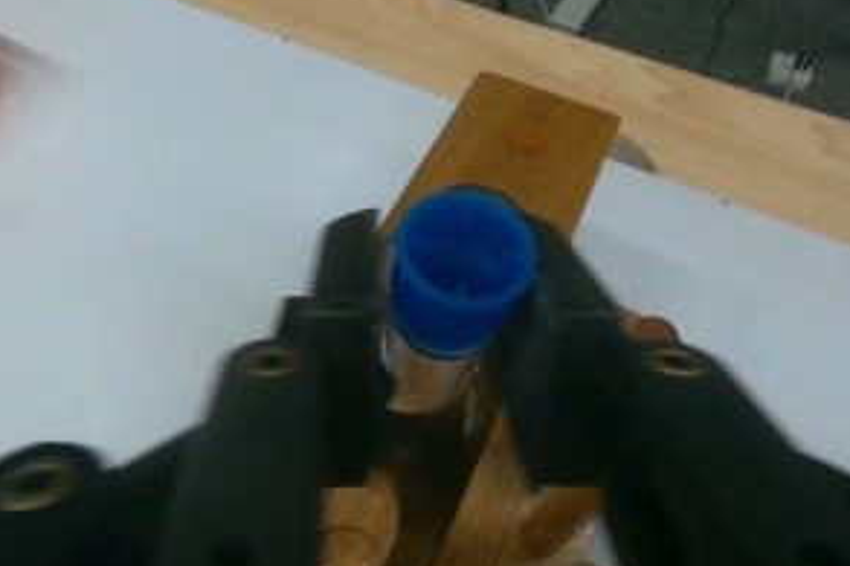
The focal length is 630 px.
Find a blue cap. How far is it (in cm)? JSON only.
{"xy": [465, 245], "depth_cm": 8.3}
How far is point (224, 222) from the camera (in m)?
0.232
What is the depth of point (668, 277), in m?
0.217
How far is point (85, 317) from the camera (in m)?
0.208
